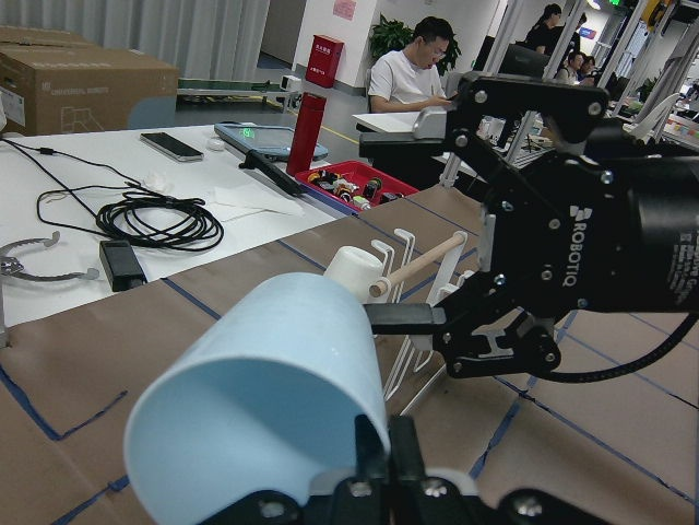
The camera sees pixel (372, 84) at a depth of 2.792 metres.
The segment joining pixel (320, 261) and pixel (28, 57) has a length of 2.429 metres.
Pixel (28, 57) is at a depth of 2.469 metres.
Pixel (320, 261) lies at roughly 0.874 metres from the camera.
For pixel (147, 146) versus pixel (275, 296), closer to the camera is pixel (275, 296).
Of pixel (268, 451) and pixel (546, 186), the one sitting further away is pixel (546, 186).
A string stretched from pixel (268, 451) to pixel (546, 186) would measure 0.157 metres.
